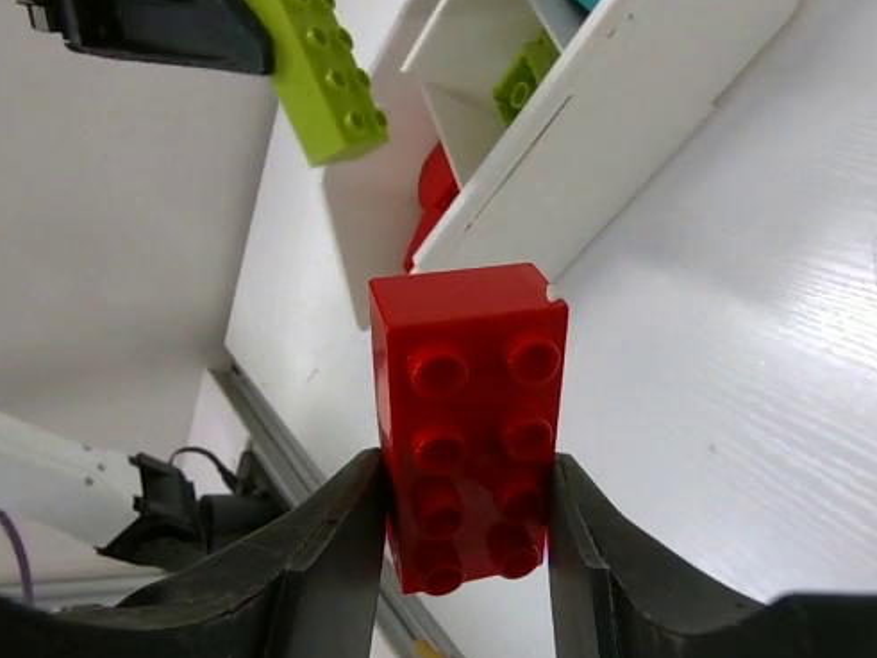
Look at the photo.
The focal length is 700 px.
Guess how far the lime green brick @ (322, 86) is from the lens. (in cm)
Its depth is about 26 cm.
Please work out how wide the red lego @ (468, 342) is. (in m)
0.03 m, roughly.
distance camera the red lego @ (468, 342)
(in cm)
Estimated at 12 cm.
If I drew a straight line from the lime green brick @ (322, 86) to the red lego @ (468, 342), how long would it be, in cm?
~18 cm
